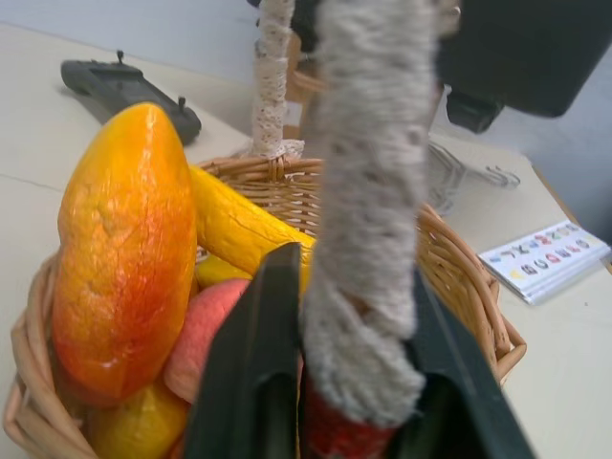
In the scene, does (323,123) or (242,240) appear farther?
(242,240)

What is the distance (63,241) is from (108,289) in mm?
25

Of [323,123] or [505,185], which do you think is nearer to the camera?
[323,123]

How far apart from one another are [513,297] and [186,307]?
327mm

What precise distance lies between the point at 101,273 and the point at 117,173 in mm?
34

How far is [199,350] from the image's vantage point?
0.142m

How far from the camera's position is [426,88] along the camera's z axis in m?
0.067

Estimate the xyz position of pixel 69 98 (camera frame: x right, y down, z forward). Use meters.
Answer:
(-0.297, -0.167, 0.481)

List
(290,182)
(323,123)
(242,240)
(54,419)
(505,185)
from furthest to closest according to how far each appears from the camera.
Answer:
(505,185)
(290,182)
(242,240)
(54,419)
(323,123)

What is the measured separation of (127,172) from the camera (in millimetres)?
126

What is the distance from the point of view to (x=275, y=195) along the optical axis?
0.849ft

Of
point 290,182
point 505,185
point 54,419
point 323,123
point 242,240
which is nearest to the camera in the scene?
point 323,123

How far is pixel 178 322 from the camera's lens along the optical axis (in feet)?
0.460

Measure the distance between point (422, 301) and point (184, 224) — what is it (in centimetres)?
9.7

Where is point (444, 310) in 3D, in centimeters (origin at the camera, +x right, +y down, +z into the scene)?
(2.7, 1.5, 7.1)

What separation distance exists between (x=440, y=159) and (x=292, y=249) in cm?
55.3

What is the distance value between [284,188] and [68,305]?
0.163 meters

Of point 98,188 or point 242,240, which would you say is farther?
point 242,240

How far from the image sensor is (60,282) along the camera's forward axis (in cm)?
12.1

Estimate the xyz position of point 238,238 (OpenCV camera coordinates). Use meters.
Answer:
(-0.028, 0.005, 0.173)

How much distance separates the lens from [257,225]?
17.4cm

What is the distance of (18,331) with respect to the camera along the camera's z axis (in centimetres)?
13.5

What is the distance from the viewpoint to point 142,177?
12.8cm
